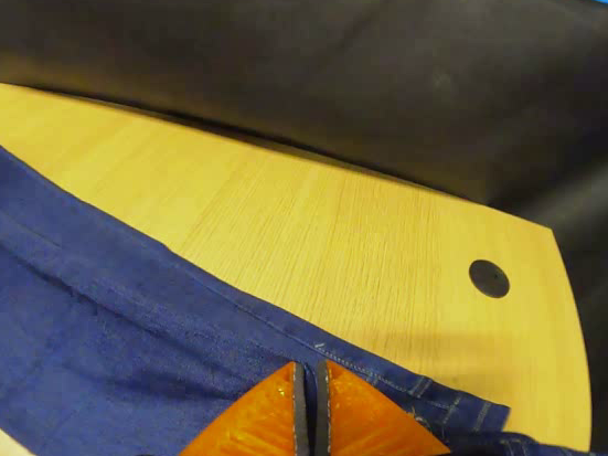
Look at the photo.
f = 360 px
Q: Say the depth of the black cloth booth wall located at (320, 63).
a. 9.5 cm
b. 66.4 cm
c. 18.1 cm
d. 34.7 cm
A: d
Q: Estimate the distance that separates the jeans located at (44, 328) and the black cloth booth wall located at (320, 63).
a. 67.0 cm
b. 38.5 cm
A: b
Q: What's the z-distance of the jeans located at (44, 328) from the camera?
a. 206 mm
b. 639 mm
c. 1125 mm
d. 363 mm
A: a
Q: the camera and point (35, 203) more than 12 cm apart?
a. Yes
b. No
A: a
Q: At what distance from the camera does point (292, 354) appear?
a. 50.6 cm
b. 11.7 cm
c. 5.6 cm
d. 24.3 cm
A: d
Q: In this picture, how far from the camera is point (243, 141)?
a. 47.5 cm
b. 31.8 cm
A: a
